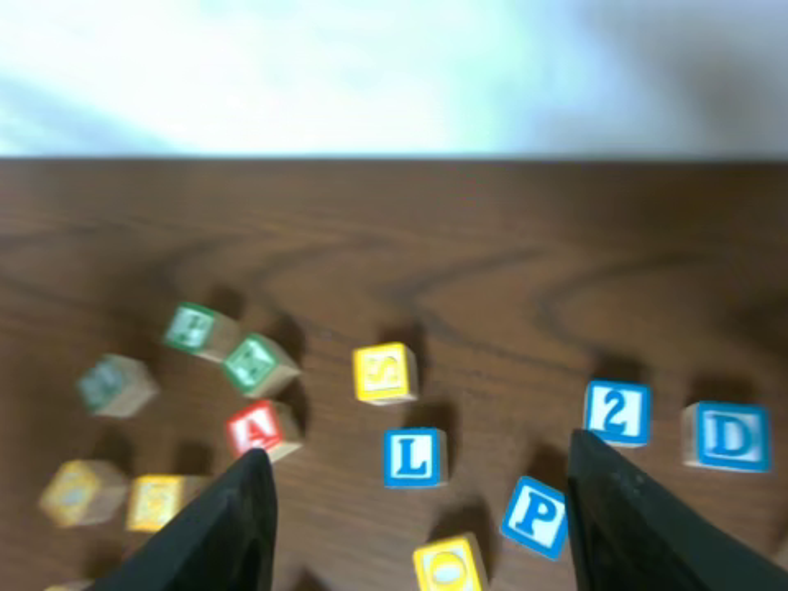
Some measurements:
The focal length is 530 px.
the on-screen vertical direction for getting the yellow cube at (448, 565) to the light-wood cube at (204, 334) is up
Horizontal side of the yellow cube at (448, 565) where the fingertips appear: left
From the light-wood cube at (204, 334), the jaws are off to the right as seen in the photo.
